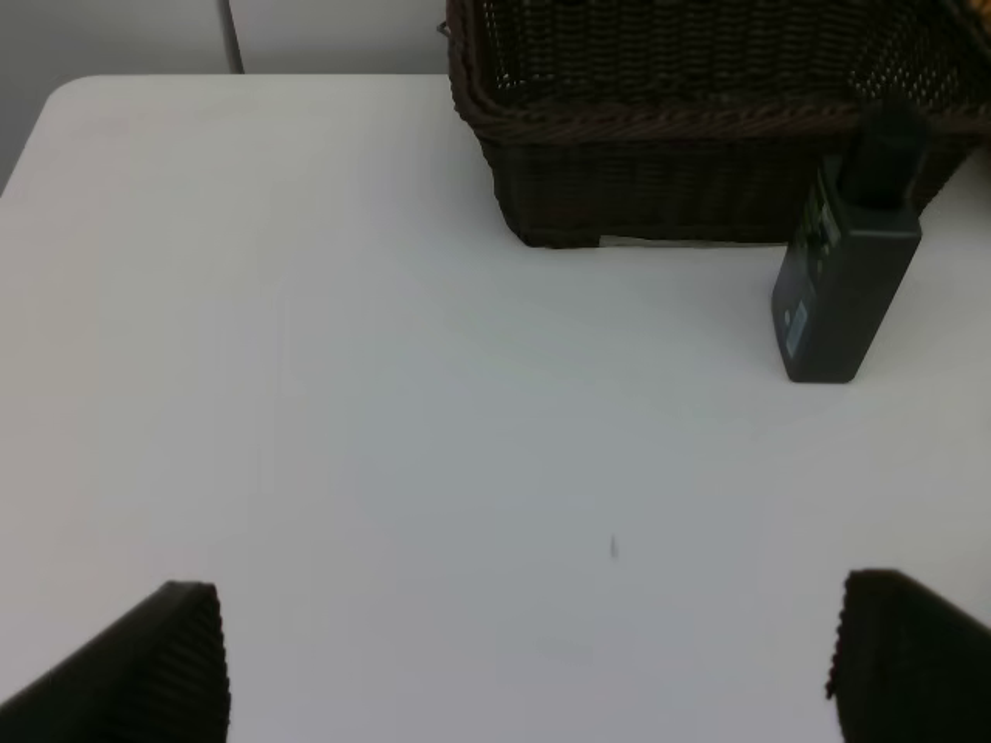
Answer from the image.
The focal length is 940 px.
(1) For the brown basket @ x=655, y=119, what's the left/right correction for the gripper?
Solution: Around 7 cm right.
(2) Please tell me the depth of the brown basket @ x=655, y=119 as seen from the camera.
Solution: The depth is 46 cm.
